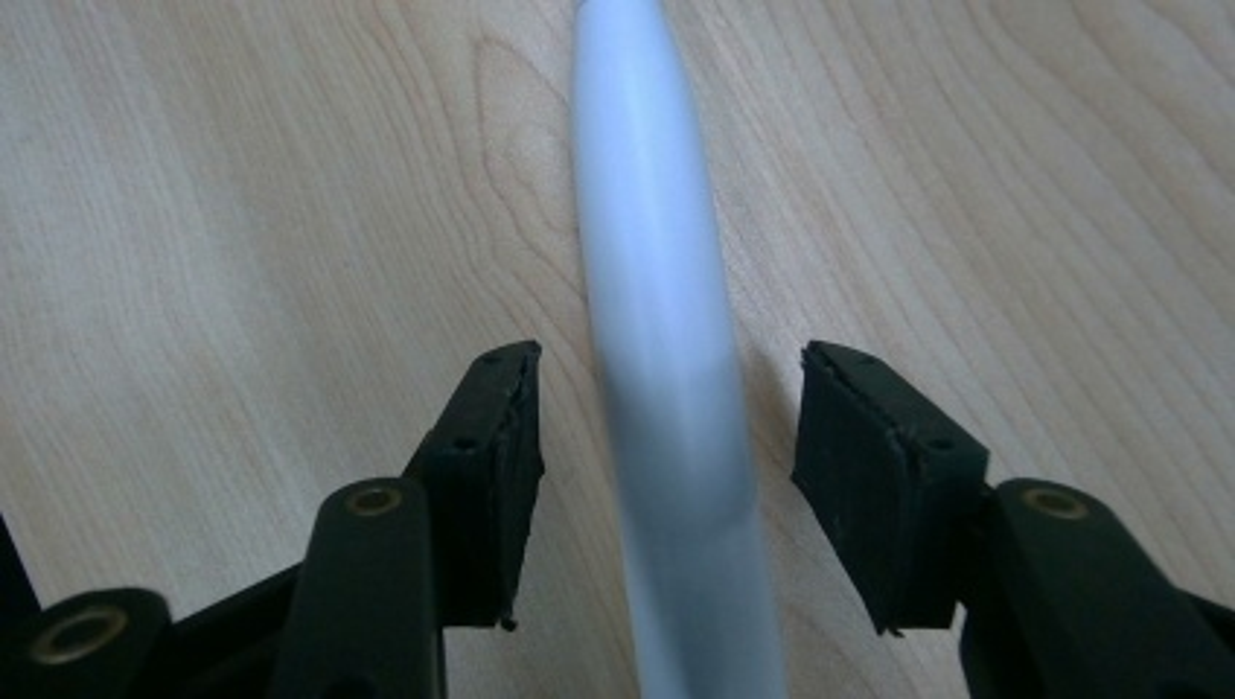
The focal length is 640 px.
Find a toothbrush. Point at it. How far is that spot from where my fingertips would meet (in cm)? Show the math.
Where the fingertips would meet: pixel (666, 386), depth ≈ 11.2 cm
Toothbrush: pixel (662, 327), depth ≈ 11.1 cm
Ahead = object depth − fingertip depth = 11.1 − 11.2 = -0.1 cm
Right of the fingertips ≈ -0.1 cm
Down from the fingertips ≈ -1.0 cm
Total distance = √(ahead² + right² + down²) = √((-0.1)² + (-0.1)² + (-1.0)²) = 1.0 cm
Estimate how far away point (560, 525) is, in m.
0.126
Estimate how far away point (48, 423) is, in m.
0.130
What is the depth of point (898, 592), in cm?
7.2
